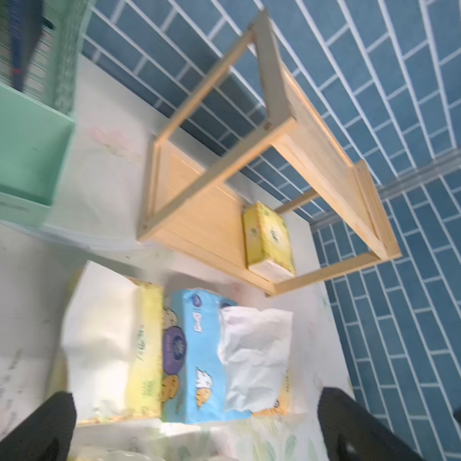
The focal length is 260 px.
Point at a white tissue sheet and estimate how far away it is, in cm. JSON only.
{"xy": [254, 332], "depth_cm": 32.9}
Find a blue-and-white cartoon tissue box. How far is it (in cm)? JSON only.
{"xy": [193, 383], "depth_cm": 27.3}
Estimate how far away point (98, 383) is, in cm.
20.6
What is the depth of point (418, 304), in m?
0.66
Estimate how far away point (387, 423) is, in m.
0.65
